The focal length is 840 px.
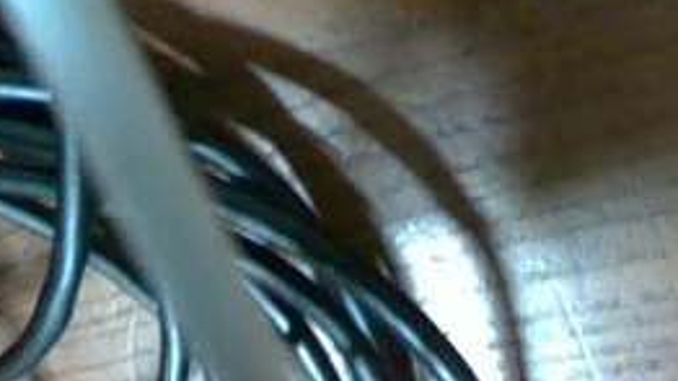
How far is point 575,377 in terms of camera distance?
12.7 centimetres

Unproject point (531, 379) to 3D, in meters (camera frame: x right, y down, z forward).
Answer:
(0.030, 0.029, 0.128)

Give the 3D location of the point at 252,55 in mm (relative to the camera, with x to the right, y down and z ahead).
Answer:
(-12, -18, 116)

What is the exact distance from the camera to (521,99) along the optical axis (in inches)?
4.42

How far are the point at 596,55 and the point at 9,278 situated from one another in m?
0.097

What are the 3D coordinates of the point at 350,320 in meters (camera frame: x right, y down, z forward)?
(0.002, 0.018, 0.119)

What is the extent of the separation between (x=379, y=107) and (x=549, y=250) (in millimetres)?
32

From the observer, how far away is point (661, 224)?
11.5 centimetres

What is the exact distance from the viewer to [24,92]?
0.108 metres

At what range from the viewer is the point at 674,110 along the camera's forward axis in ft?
0.359

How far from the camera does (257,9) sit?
114 mm

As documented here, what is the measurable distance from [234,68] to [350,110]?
0.017 m

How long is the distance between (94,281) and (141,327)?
11 mm

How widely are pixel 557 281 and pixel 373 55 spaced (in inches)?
1.65

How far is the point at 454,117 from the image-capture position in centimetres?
11.5

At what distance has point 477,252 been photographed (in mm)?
122

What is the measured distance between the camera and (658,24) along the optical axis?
0.106m
